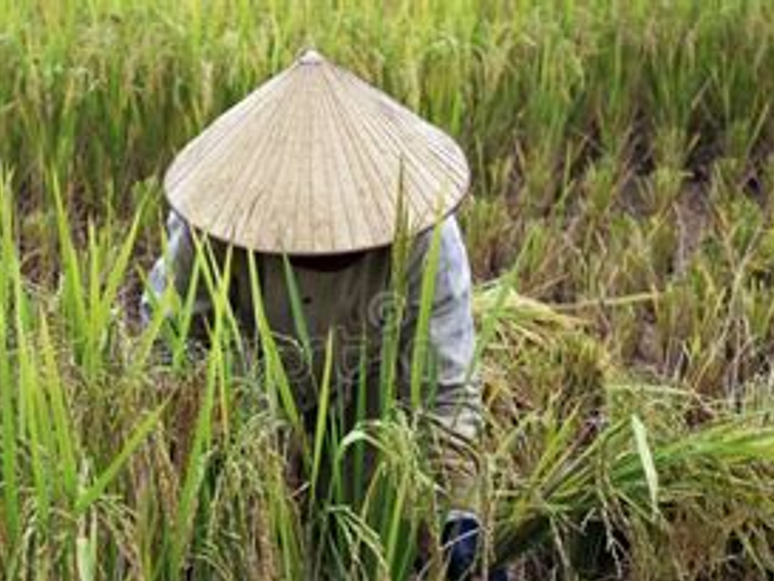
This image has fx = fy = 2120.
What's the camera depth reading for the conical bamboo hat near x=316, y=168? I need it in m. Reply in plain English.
I'd estimate 2.91 m.
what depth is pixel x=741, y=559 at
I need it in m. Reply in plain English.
Its depth is about 3.40 m.
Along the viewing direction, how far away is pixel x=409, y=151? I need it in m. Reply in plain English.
Depth: 2.99 m.
